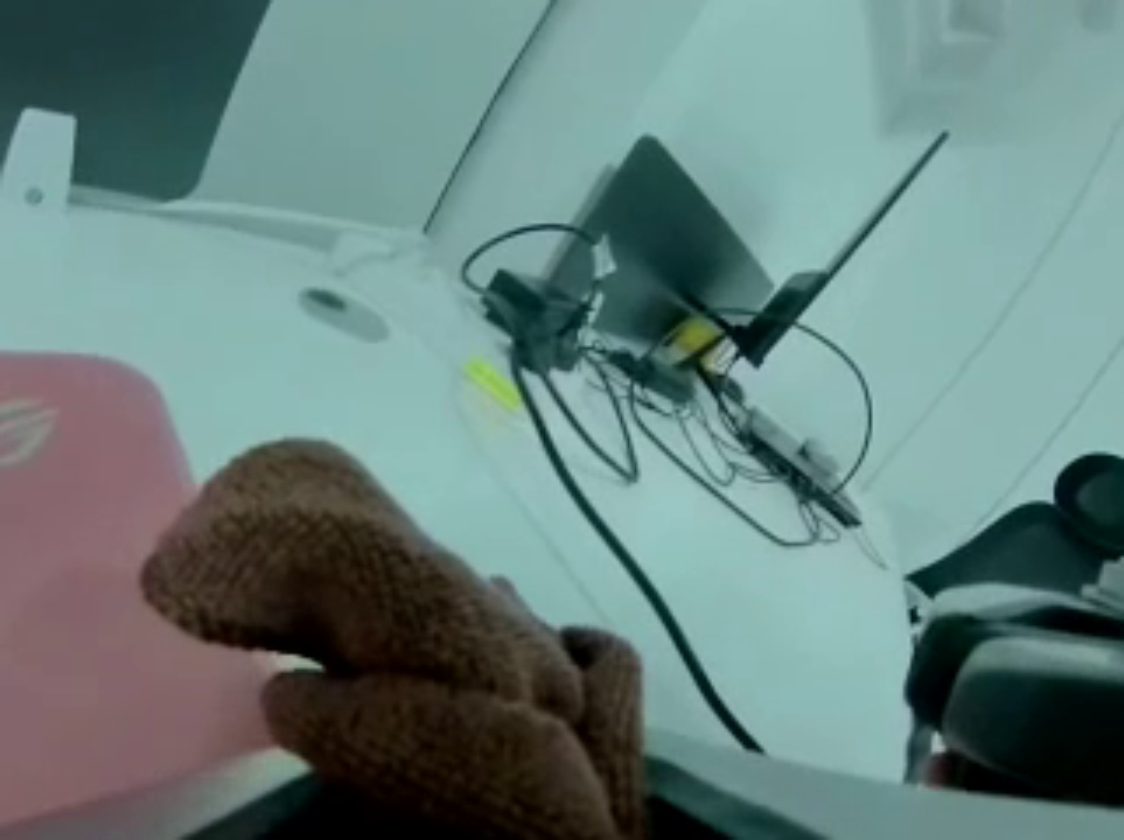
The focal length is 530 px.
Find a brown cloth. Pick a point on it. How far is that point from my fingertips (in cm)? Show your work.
Where the fingertips would meet: pixel (528, 721), depth ≈ 11.0 cm
Brown cloth: pixel (470, 715), depth ≈ 6.4 cm
Forward = object depth − fingertip depth = 6.4 − 11.0 = -4.6 cm
Right of the fingertips ≈ -1.1 cm
Down from the fingertips ≈ -2.3 cm
Total distance = √(forward² + right² + down²) = √((-4.6)² + (-1.1)² + (-2.3)²) = 5.3 cm
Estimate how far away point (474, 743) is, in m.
0.062
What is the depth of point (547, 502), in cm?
29.7
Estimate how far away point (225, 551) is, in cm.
7.0
